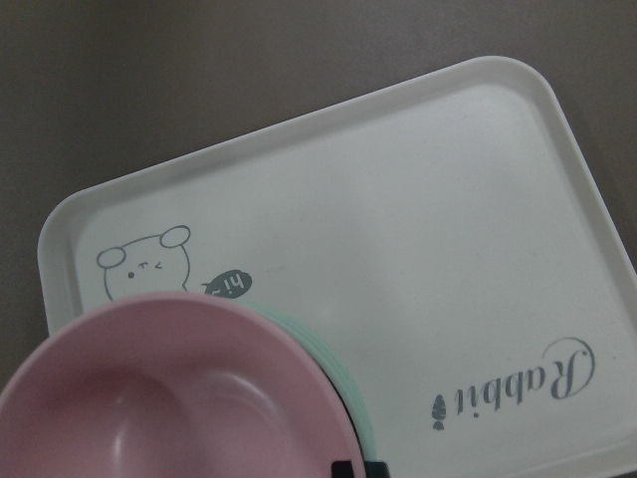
Q1. How far away from the viewer does the point at (363, 269) sit, in inches? A rough figure will do. Write numbers in words.
A1. Ten inches

Q2. From where this photo was taken, how far away is the point at (417, 256), in inches? A rough figure will do. Write numbers in words.
A2. Ten inches

Q3. distance the point at (155, 167) and the point at (427, 462)
Give it in inches. A rough figure will do. Write numbers in words.
A3. Nine inches

Q4. What's the depth to the point at (512, 279), in inches? A rough figure will do. Write numbers in words.
A4. Ten inches

Q5. Need depth of the point at (427, 462) from the camera. Give it in inches. A rough figure will do. Write numbers in words.
A5. Nine inches

Q6. Find the distance between the point at (155, 167) and the camera. Give it in inches. A rough figure will do. Write numbers in words.
A6. Eleven inches

